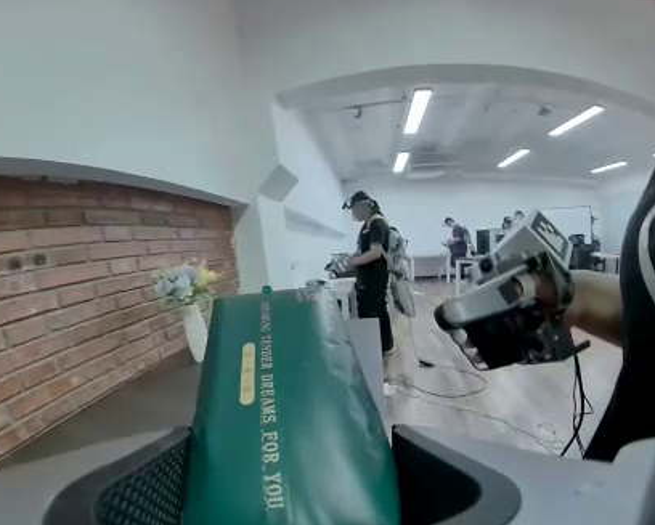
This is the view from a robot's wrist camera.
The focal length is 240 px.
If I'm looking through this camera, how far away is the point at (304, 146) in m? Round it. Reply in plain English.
The point at (304, 146) sits about 2.9 meters away.
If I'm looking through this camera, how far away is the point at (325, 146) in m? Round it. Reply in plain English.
The point at (325, 146) sits about 4.4 meters away.
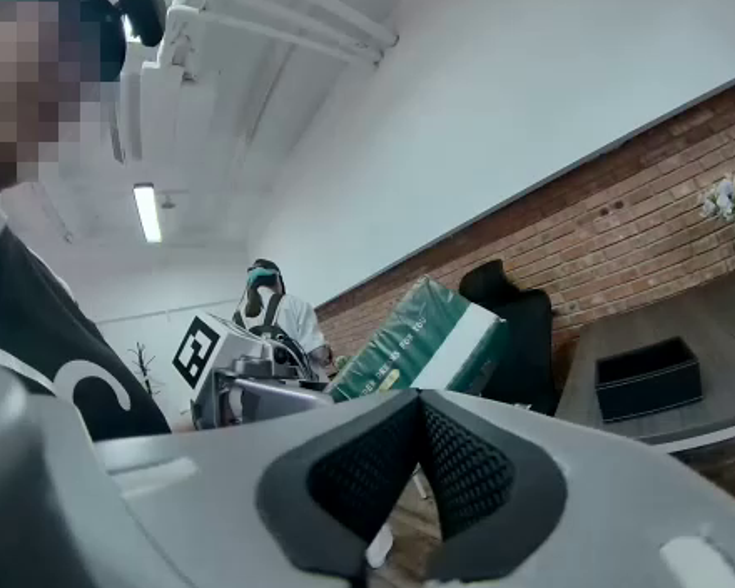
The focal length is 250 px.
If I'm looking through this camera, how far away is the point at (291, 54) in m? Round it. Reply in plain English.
The point at (291, 54) sits about 1.4 meters away.
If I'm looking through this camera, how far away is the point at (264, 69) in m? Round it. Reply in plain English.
The point at (264, 69) sits about 1.5 meters away.
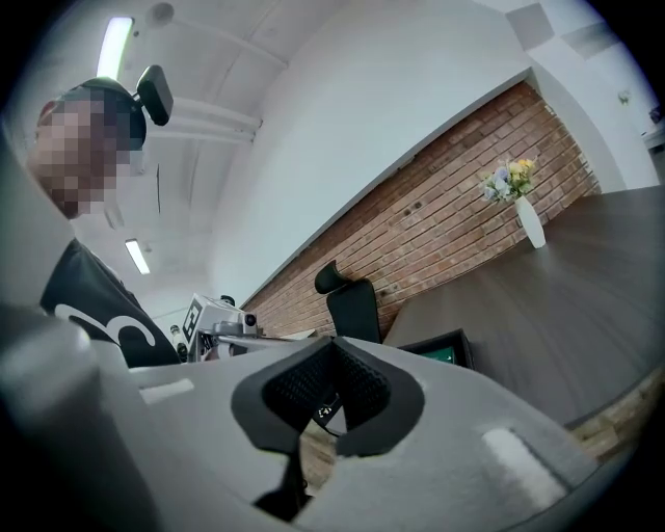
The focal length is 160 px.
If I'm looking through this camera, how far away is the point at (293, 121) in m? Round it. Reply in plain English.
The point at (293, 121) sits about 0.9 meters away.
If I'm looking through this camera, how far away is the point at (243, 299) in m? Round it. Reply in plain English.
The point at (243, 299) sits about 2.1 meters away.
